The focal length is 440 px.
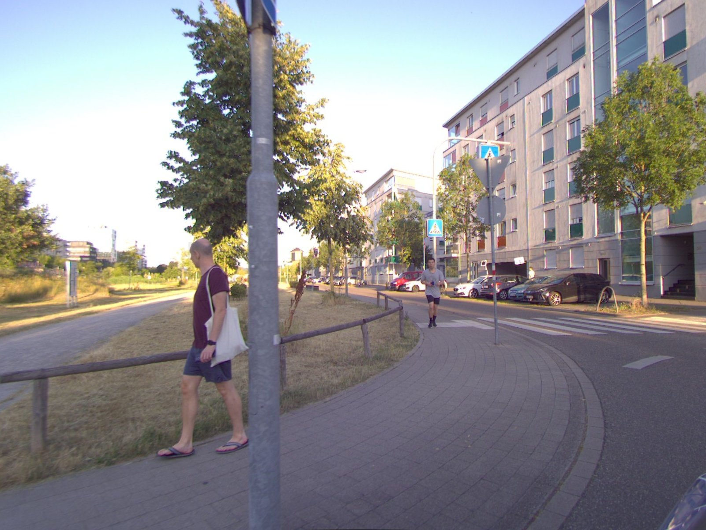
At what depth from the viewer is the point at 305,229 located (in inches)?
697

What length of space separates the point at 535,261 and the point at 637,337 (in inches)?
1012

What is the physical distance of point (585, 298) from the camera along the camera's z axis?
20611 millimetres

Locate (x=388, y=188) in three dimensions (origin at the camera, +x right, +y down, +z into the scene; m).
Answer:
(6.12, -12.77, 75.43)

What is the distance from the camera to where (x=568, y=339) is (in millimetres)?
9017

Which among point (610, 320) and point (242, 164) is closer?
point (242, 164)

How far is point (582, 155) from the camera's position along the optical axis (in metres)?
17.8

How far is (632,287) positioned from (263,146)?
28007mm

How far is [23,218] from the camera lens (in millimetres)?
20577

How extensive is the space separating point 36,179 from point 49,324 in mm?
11230

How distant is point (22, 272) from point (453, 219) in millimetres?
31414

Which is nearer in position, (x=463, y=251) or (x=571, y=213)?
(x=571, y=213)

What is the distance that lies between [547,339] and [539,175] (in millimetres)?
27252

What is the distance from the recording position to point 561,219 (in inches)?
1208

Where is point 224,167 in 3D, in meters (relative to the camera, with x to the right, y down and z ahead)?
(-2.16, -1.58, 7.40)

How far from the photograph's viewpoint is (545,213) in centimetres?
3237

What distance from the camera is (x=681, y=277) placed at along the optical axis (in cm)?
2289

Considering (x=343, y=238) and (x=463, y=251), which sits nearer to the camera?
(x=343, y=238)

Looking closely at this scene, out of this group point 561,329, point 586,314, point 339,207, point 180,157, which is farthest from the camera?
point 339,207

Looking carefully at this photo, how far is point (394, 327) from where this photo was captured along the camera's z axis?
441 inches

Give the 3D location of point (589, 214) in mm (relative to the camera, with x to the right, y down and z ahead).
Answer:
(15303, -3109, 27968)

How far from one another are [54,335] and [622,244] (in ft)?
90.2

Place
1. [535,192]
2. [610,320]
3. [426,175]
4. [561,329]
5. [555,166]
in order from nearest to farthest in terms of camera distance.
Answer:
[561,329]
[610,320]
[555,166]
[535,192]
[426,175]
